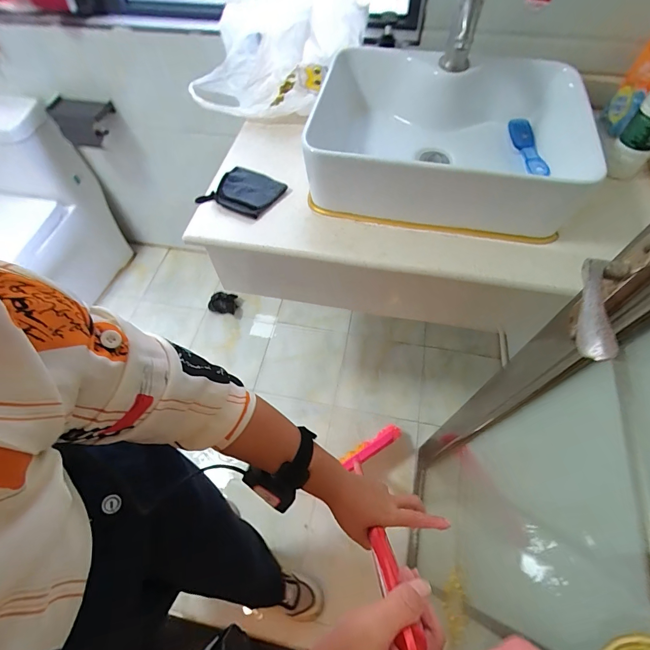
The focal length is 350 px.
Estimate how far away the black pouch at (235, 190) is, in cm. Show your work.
Edge pixels: (194, 201), (287, 186)
Actual size parallel to the image plane ~ 18.7 cm
Size in the image = sqrt((287 - 194)**2 + (201 - 186)**2) = 94 px
Depth = focal length * actual size / size in the image = 350 * 18.7 / 94 = 69.6 cm
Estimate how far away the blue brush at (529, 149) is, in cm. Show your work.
Edge pixels: (514, 118), (539, 175)
Actual size parallel to the image plane ~ 12.4 cm
Size in the image = sqrt((539 - 514)**2 + (175 - 118)**2) = 62 px
Depth = focal length * actual size / size in the image = 350 * 12.4 / 62 = 70.0 cm
